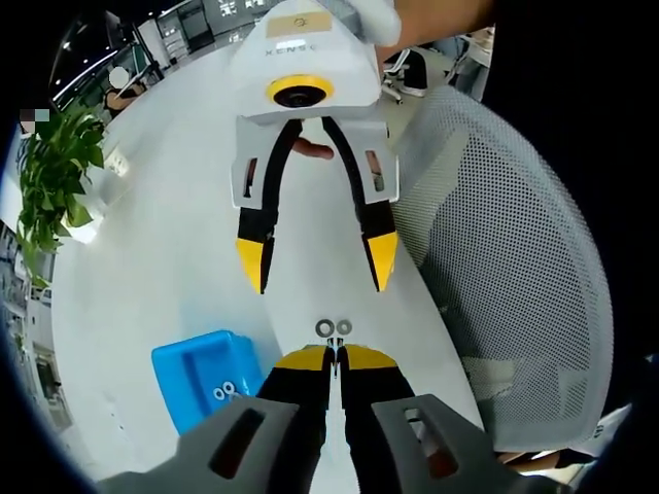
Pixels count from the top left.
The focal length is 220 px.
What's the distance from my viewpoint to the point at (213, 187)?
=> Approximately 11.5 in.
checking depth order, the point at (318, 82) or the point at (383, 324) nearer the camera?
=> The point at (318, 82).
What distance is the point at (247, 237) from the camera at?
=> Approximately 5.6 in.
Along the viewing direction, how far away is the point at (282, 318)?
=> Approximately 8.6 in.
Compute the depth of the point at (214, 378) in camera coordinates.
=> Approximately 7.5 in.
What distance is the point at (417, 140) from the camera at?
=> Approximately 8.0 in.
